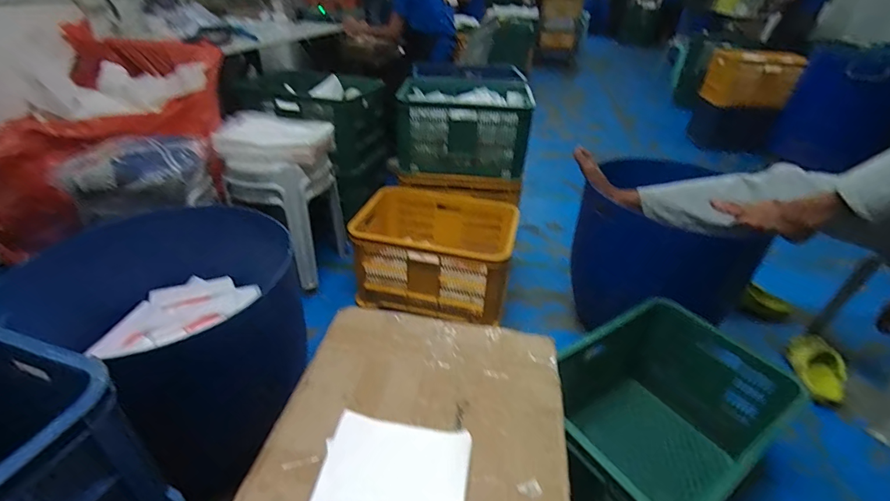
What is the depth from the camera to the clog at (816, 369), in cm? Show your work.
Edge pixels: (794, 337), (842, 402)
Actual size across the view ≈ 24.0 cm
Apparent size = √((842 - 794)² + (402 - 337)²) = 81 px
Focal length ≈ 420 px
Depth = focal length × actual size / apparent size = 420 × 24.0 / 81 = 124.4 cm
